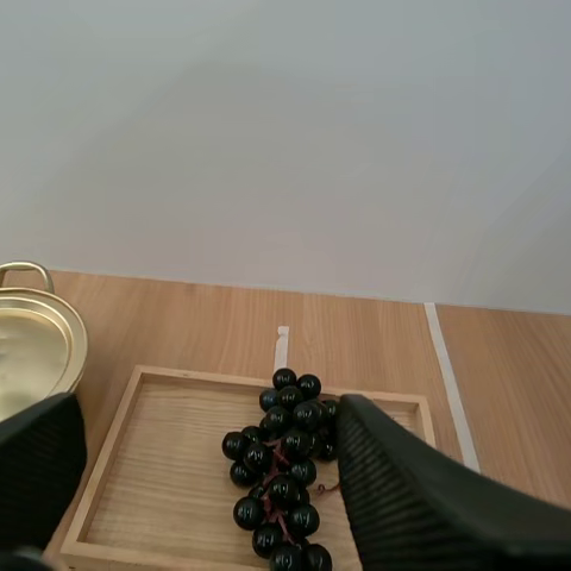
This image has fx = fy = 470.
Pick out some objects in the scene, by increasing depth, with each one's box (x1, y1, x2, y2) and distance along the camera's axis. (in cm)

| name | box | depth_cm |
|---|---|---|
| black grape bunch | [222, 368, 338, 571] | 33.5 |
| wooden tray | [62, 366, 434, 571] | 34.5 |

